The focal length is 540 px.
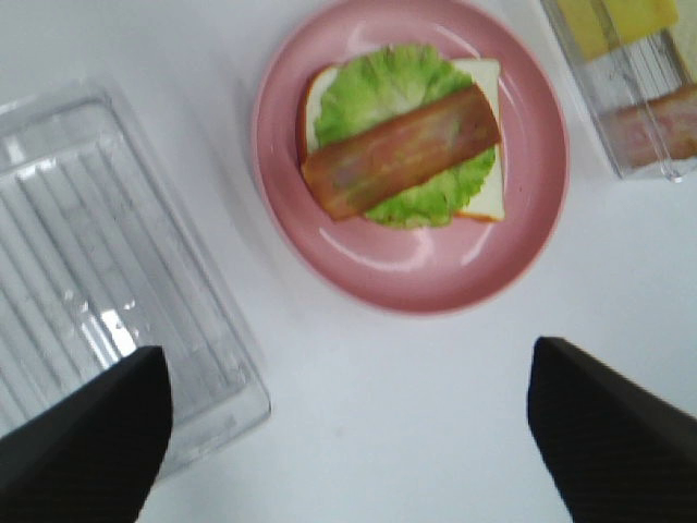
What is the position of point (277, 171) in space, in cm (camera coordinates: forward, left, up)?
(32.1, 4.2, 4.0)

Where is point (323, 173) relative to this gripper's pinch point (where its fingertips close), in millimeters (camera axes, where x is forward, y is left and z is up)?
(186, 13, 68)

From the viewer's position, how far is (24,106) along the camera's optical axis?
11.55 inches

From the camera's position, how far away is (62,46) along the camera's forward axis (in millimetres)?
301

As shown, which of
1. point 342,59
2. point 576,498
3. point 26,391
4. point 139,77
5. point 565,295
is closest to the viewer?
point 576,498

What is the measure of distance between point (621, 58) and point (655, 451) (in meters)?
0.343

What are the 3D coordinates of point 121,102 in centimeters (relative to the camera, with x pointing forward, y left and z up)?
(30.8, 12.8, 7.7)

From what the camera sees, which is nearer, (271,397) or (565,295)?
(271,397)

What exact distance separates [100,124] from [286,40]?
0.376ft

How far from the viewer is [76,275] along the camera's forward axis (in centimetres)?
29.7

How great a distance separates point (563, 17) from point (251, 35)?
224 mm

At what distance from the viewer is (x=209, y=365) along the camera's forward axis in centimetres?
31.6

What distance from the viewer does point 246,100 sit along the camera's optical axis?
12.95 inches

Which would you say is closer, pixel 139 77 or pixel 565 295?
pixel 139 77

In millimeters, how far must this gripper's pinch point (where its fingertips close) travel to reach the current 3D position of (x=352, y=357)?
226

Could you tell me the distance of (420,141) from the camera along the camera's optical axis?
323 millimetres

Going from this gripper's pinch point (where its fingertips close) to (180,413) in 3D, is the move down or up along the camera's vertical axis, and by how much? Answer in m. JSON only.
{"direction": "down", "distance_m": 0.069}

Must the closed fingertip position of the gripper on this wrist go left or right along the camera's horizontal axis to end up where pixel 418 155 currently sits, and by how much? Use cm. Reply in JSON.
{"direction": "right", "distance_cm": 4.3}

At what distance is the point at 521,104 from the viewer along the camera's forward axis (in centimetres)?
36.5

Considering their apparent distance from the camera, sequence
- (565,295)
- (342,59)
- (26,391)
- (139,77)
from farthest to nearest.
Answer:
(565,295) > (342,59) > (139,77) > (26,391)

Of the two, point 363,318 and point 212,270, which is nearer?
point 212,270

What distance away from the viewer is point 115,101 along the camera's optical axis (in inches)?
12.11

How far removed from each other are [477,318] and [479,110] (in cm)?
13.9

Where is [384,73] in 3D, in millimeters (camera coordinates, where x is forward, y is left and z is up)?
(324, -23, 99)

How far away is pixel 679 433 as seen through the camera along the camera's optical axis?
79mm

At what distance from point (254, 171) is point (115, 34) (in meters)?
0.108

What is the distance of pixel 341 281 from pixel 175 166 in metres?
0.119
